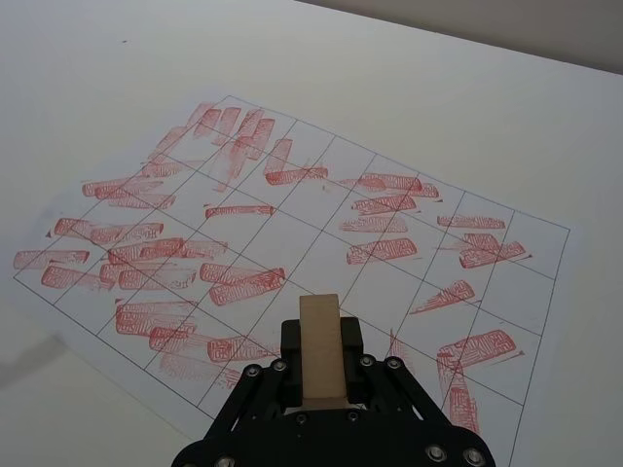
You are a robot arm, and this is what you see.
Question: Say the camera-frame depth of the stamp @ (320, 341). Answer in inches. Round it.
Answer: Approximately 6 in.

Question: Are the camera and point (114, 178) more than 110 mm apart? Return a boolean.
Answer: True

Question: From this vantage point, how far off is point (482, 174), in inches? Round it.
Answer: Approximately 10 in.

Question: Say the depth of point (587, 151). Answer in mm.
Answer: Approximately 269 mm.

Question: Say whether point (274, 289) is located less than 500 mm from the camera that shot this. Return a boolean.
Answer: True

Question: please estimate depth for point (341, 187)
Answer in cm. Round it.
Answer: Approximately 25 cm.

